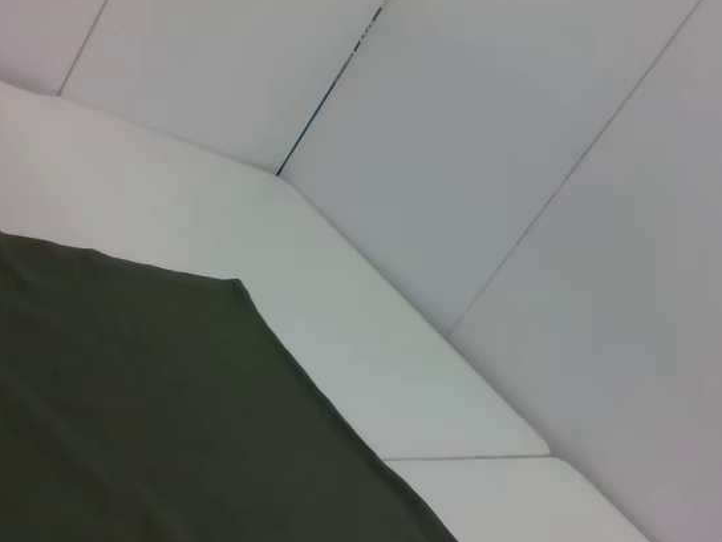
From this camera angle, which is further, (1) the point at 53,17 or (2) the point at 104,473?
(1) the point at 53,17

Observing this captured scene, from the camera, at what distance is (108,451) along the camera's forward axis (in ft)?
1.498

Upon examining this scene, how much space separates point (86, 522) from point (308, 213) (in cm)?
79.2

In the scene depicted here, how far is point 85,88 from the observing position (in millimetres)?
951

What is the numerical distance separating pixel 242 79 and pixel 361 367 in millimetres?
487

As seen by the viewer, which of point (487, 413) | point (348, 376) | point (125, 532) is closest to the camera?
point (125, 532)

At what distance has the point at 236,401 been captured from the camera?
59.0 cm

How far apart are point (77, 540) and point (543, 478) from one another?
0.552 m

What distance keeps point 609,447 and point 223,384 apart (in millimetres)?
494

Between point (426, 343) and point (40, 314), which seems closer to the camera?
point (40, 314)

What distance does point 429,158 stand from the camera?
110.0 cm

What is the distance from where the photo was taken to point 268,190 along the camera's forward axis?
1140 millimetres

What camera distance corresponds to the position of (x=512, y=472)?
2.618 ft

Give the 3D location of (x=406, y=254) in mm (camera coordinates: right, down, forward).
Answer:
(62, -23, 1102)

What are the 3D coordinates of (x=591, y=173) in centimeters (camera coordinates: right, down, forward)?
(26.9, -11.4, 96.5)

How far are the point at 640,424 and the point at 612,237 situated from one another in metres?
0.210

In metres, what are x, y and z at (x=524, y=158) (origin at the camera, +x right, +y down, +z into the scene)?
(0.203, -0.140, 1.018)

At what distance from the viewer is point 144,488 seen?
1.470ft

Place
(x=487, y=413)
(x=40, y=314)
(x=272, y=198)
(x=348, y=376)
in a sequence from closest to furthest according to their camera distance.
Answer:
(x=40, y=314), (x=348, y=376), (x=487, y=413), (x=272, y=198)

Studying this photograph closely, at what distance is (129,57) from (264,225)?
0.255 metres

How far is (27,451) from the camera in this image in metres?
0.419

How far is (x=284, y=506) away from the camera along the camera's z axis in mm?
514

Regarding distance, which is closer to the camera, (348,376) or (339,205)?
(348,376)
